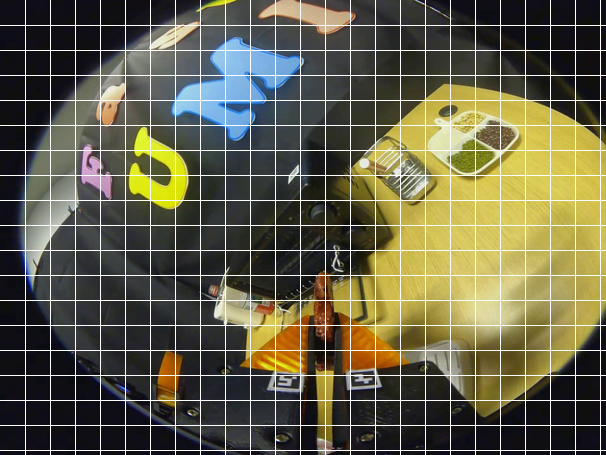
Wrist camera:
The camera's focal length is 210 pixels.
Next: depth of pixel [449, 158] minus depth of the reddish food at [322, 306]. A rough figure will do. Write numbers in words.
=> fourteen centimetres
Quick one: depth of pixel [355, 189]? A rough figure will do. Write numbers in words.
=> thirty-four centimetres
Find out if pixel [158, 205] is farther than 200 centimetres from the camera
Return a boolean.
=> false
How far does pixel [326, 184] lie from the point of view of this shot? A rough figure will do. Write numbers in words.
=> twenty-seven centimetres
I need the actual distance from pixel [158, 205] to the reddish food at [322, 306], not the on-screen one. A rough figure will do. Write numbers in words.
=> eighty-five centimetres
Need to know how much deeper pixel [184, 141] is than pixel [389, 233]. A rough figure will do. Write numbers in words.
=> eighteen centimetres
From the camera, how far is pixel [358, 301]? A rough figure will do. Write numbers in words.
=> thirty-one centimetres
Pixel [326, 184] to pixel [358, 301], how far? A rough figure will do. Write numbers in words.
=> twenty-two centimetres
